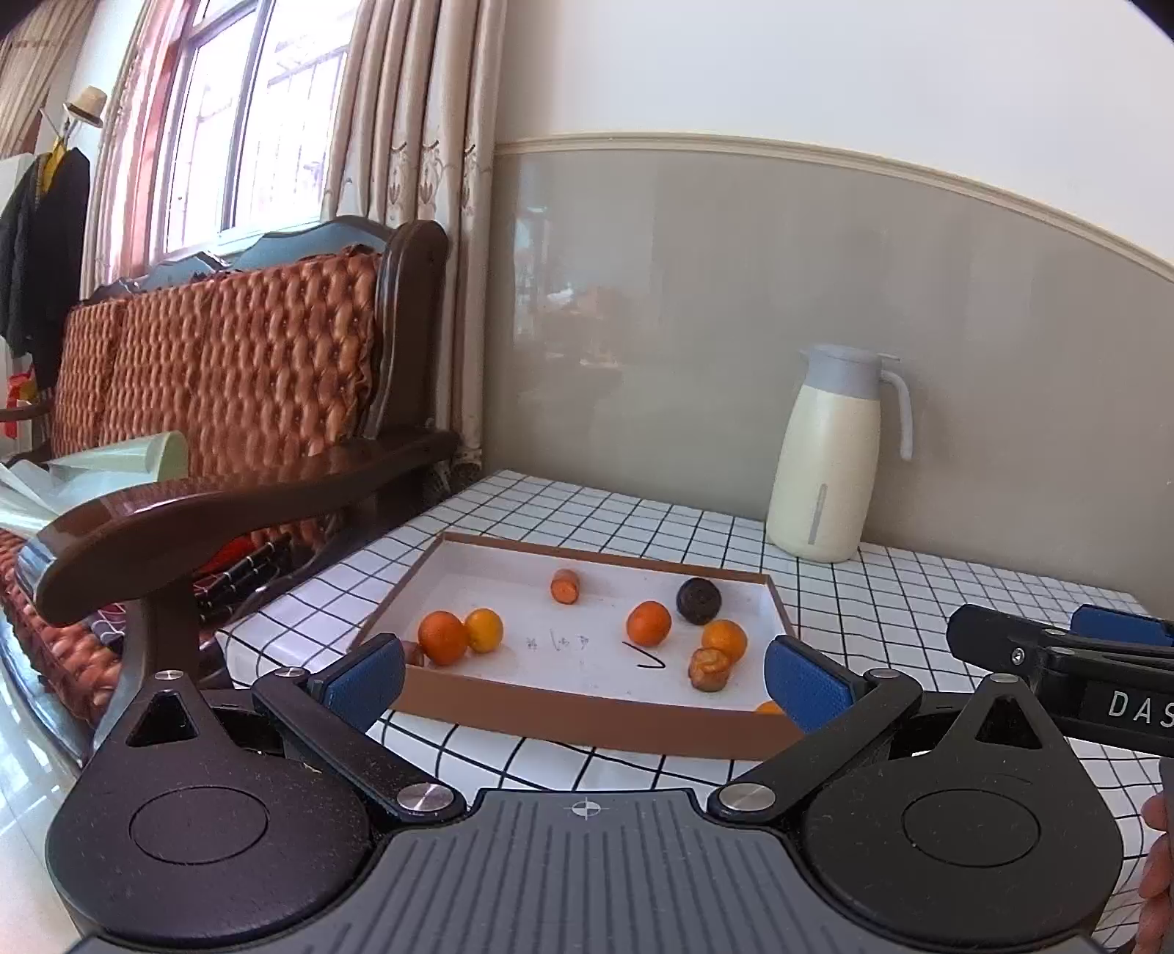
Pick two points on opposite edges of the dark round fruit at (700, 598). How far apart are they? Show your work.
True span ≈ 4.3 cm
Endpoints: (683, 617), (715, 584)
Apparent span = √((715 − 683)² + (617 − 584)²) = 46 px
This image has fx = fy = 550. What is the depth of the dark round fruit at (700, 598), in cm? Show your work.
Distance = focal length × true span / apparent span = 550 × 4.3 / 46 = 51.4 cm
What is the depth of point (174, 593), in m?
0.42
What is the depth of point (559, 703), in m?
0.34
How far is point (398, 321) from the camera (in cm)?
73.2
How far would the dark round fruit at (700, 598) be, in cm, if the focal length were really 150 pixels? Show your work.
Distance = focal length × true span / apparent span = 150 × 4.3 / 46 = 14.0 cm
